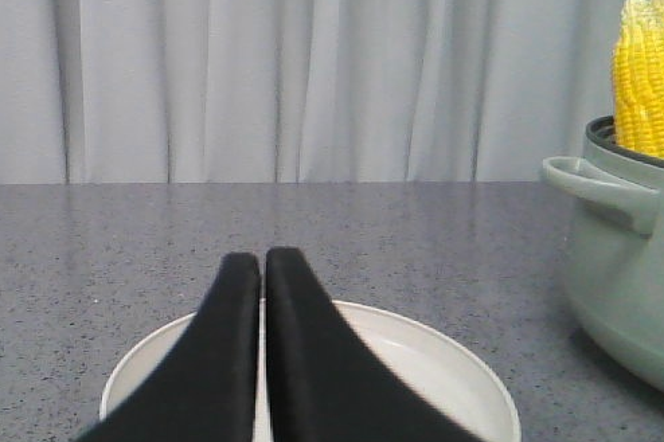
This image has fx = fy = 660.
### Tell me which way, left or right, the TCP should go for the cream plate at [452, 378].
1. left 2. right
2

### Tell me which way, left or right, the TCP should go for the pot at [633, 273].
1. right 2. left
1

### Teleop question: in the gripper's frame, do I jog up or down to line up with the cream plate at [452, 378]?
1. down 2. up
1

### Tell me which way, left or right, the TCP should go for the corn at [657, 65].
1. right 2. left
1

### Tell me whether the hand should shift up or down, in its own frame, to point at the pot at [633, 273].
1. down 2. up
1

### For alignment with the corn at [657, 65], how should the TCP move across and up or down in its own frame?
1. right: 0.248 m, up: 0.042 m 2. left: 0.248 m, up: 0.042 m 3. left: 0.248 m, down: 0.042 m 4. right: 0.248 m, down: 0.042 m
4

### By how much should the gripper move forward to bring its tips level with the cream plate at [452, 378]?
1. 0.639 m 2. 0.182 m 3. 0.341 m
2

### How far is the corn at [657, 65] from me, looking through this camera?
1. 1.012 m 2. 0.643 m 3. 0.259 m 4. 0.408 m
4

